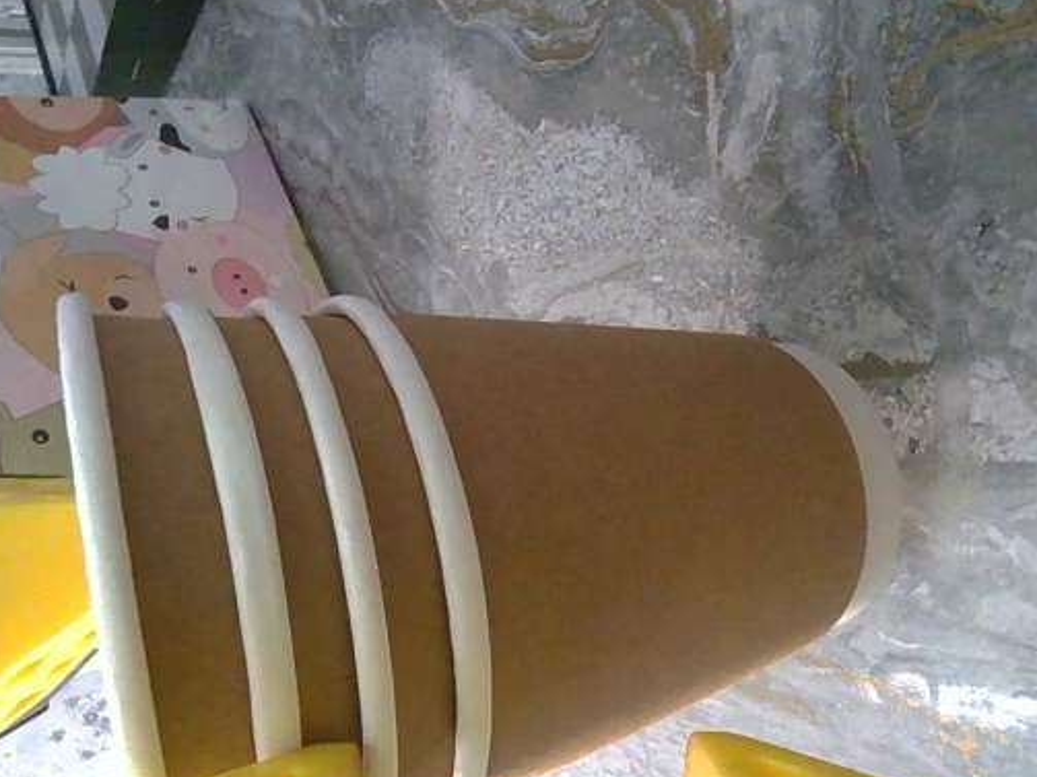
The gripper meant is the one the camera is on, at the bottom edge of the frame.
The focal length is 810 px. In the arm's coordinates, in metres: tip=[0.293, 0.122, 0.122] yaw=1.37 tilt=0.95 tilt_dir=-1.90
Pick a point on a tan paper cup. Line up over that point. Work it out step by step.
Tan paper cup: pixel (683, 495)
Spot straight below the gripper: (980, 537)
Error right in the picture ≈ -0.012 m
Error up in the picture ≈ 0.022 m
Picture right, in the arm's axes = (cos(yaw), sin(yaw)) = (cos(1.37), sin(1.37)) = (0.199, 0.980)
Picture up, in the arm's axes = (-sin(yaw), cos(yaw)) = (-0.980, 0.199)
Move = error right · picture right + error up · picture up = -0.012 · (0.199, 0.980) + 0.022 · (-0.980, 0.199) = (-0.024, -0.007) m
Goal = tip + move = (0.293, 0.122) + (-0.024, -0.007) = (0.269, 0.115) m
Distance to move = √((-0.024)² + (-0.007)²) = 0.025 m
Lined up to begin with (within 0.02 m)? 0.025 ≥ 0.02, so no
